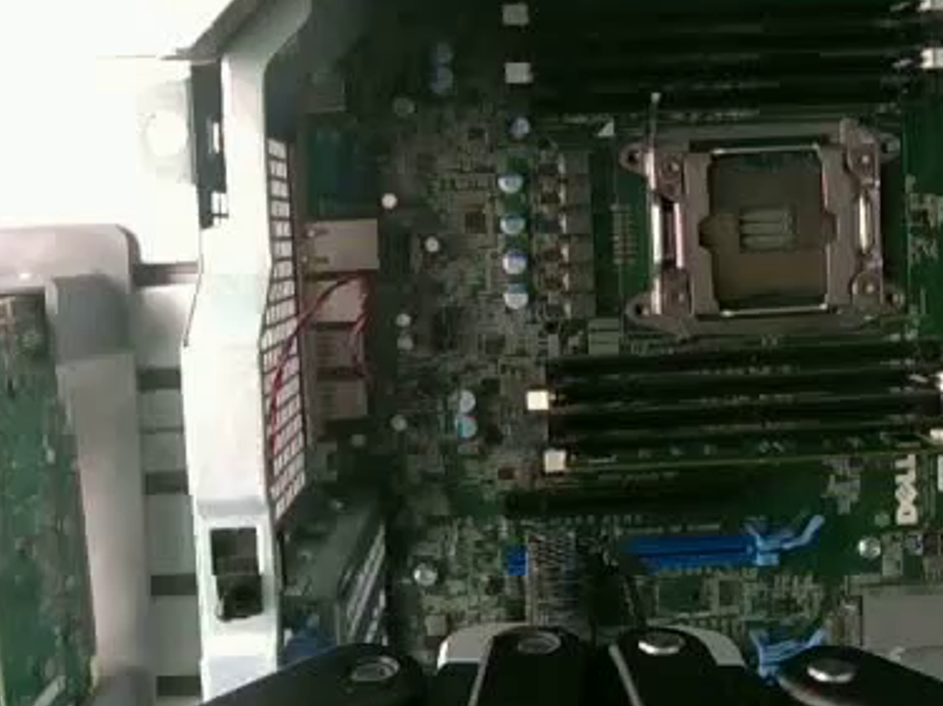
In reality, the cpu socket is 3.3 in wide.
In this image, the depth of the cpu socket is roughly 14.2 in.
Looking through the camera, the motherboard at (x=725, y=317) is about 14.1 in away.
